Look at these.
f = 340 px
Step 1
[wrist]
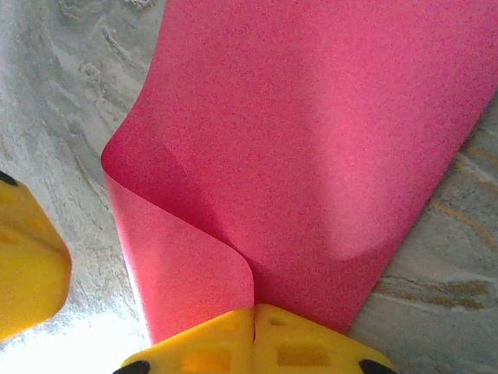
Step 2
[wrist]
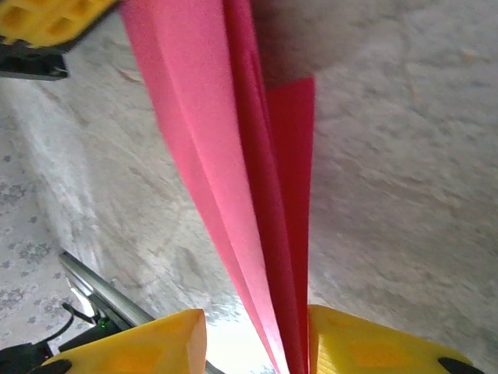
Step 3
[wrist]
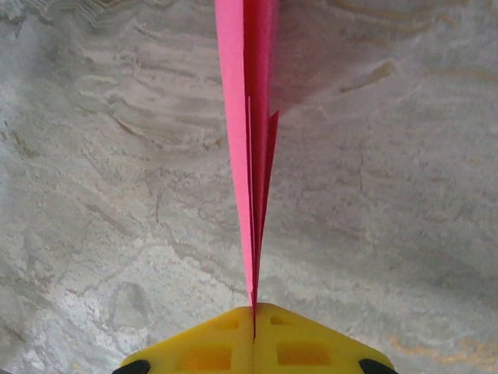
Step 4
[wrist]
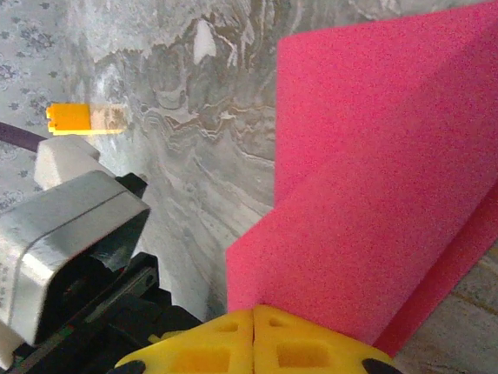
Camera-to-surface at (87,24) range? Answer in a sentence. It's 358 millimeters away.
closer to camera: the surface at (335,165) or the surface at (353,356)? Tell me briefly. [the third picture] Closer: the surface at (353,356)
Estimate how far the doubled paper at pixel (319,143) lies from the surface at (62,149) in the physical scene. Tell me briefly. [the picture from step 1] 132 millimeters
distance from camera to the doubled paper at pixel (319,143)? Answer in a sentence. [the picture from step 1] I'd estimate 79 millimeters.
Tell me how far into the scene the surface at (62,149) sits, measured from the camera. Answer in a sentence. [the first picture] That's 160 millimeters.
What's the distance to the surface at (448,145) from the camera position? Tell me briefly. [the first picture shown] Somewhere near 64 millimeters.
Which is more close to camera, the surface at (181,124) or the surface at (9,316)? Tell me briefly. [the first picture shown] Going with the surface at (9,316).
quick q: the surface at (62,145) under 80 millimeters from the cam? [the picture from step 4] No.
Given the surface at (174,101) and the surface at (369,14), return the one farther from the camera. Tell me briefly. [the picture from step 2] The surface at (174,101), by depth.
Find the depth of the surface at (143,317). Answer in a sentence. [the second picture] It's about 311 millimeters away.
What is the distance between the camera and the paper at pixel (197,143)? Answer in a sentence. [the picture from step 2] Its depth is about 113 millimeters.
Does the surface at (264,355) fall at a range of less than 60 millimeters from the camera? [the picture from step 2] No.
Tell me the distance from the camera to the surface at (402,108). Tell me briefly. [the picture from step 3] About 142 millimeters from the camera.
